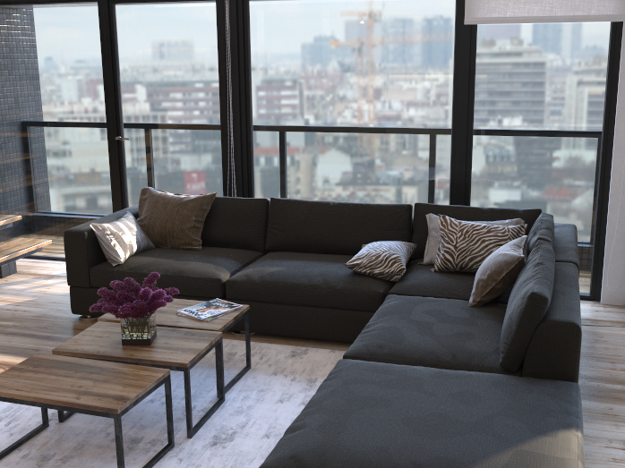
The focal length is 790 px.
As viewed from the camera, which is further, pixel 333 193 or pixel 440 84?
pixel 333 193

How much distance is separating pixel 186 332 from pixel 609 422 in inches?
77.4

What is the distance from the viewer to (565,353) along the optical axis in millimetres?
3143

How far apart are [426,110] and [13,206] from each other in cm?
347

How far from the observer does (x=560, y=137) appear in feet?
16.9

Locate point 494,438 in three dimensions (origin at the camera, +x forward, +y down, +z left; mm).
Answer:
(2607, 675, -603)

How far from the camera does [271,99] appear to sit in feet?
18.6

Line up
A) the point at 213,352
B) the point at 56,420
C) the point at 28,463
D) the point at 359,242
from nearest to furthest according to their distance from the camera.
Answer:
the point at 28,463, the point at 56,420, the point at 213,352, the point at 359,242

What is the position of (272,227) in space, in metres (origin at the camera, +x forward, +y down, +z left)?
(5.24, -0.04, 0.26)

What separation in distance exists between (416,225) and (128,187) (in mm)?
2426

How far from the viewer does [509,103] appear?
5.21m

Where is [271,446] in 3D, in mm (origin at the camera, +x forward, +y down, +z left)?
(3344, 899, 172)

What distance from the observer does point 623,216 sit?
506 cm

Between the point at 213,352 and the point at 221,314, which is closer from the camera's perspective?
the point at 221,314

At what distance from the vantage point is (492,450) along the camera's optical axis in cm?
252

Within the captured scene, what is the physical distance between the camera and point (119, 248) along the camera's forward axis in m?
4.92

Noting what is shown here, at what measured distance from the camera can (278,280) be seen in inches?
180

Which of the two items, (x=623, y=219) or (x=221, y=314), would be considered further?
(x=623, y=219)

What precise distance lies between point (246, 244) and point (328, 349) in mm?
1154

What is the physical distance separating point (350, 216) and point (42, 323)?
2047 millimetres

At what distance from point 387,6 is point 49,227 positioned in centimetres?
322

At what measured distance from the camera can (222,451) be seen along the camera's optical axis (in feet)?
10.8

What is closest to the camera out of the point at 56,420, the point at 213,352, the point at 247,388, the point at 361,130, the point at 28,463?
the point at 28,463
